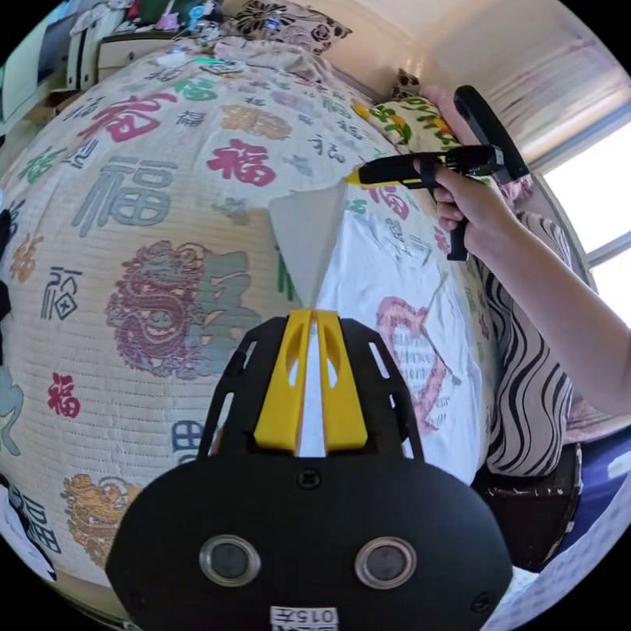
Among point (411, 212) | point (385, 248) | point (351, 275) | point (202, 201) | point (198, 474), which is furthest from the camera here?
point (411, 212)

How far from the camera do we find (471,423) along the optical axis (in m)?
0.43

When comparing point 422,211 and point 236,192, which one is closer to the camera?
point 236,192

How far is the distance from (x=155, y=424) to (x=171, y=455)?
1.41 inches

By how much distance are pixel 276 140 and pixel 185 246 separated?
318mm

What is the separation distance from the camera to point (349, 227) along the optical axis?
37.7cm

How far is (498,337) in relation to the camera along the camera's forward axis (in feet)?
2.34

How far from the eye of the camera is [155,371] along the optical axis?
0.18m

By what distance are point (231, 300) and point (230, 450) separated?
208 millimetres

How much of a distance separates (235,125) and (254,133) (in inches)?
1.75

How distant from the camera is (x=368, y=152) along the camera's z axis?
0.56 m

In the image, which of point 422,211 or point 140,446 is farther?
point 422,211

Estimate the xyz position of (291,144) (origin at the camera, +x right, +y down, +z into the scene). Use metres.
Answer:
(-0.052, -0.368, 0.383)

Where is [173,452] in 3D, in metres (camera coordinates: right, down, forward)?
(-0.142, 0.140, 0.169)

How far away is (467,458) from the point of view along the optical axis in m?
0.39

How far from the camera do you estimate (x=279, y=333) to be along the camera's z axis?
0.10 m

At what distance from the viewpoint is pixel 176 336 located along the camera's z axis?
0.20m

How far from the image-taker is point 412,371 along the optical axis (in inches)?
14.06

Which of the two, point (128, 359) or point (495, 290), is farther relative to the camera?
point (495, 290)

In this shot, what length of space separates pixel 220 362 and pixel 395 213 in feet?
1.67

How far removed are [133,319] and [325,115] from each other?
762 millimetres

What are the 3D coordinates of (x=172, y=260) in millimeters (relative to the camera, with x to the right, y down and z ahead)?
(-166, -62, 217)

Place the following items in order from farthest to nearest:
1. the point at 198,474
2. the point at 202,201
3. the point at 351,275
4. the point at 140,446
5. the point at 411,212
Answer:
the point at 411,212 > the point at 351,275 > the point at 202,201 > the point at 140,446 > the point at 198,474
